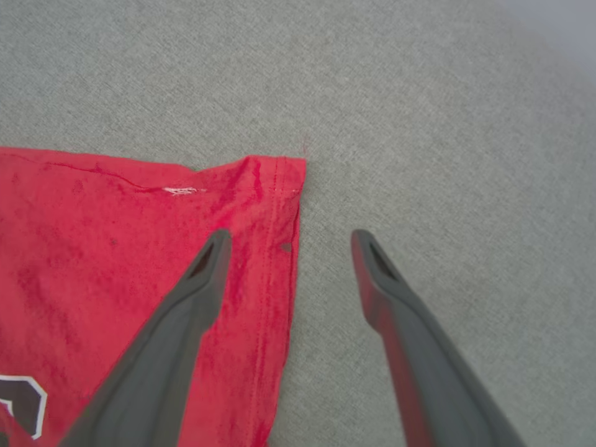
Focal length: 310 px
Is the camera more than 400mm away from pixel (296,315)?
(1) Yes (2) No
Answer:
2
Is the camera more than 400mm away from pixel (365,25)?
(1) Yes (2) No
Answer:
2
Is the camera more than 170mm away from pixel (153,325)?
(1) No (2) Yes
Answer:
1
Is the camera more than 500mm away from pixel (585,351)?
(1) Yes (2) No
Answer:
2
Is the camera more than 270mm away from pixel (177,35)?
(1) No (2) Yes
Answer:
1
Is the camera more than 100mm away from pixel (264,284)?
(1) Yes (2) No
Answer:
1
